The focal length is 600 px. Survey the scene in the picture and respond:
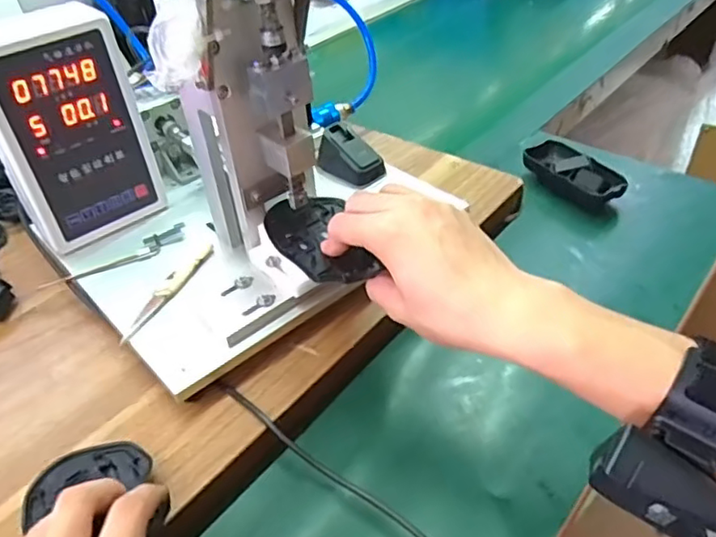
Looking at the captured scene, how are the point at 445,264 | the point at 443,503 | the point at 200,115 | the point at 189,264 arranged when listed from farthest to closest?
the point at 189,264, the point at 200,115, the point at 443,503, the point at 445,264

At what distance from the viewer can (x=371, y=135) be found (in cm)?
70.5

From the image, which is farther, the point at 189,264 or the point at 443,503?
the point at 189,264

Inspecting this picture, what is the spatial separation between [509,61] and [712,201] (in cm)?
72.4

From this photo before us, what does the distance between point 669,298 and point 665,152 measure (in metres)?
0.875

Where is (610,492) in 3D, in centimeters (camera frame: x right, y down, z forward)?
(12.0, 10.7, 28.7)

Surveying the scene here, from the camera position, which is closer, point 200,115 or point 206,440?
point 206,440

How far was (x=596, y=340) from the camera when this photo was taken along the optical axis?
0.317 metres

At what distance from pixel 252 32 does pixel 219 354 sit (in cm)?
22.1

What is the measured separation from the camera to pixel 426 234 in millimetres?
358

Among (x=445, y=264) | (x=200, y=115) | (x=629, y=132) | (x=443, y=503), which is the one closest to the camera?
(x=445, y=264)

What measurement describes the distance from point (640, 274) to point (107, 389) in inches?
18.39

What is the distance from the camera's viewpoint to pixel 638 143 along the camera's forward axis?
4.237 feet

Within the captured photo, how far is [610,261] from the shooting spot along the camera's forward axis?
1.855 ft

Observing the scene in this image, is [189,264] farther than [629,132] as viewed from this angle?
No

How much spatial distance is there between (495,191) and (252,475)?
36.0 centimetres

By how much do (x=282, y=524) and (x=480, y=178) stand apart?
39.3 cm

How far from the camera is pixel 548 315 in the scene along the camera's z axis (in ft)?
1.086

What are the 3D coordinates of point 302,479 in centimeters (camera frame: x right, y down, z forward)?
(-3.8, 14.2, 40.5)

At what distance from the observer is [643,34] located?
940 millimetres

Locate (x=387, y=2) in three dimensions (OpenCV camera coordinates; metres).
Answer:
(0.063, -0.575, 1.301)

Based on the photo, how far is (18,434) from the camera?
41.8cm

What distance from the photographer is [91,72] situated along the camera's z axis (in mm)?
478
